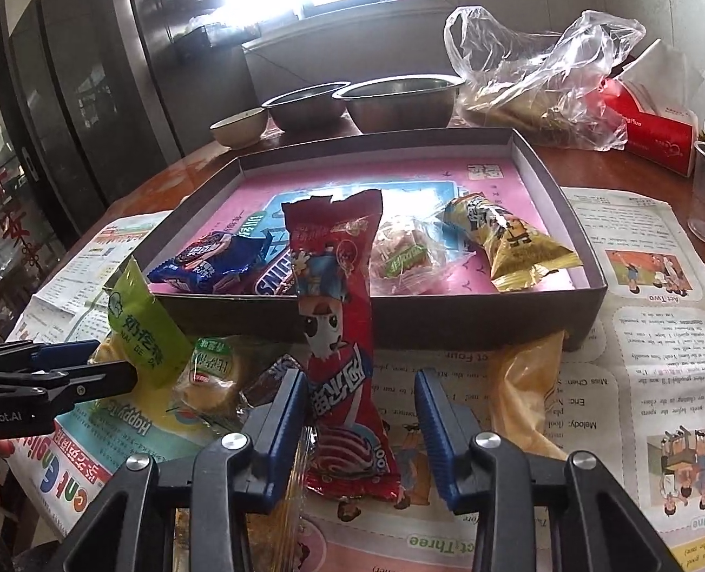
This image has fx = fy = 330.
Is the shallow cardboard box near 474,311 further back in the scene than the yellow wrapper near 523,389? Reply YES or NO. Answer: YES
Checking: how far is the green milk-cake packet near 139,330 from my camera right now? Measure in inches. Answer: about 6.7 in
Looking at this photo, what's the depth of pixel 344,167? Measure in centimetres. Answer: about 32.2 cm
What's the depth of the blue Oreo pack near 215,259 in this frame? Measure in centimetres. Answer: about 19.0 cm
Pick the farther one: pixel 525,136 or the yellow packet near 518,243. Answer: pixel 525,136
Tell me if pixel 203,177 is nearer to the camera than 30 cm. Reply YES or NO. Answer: NO
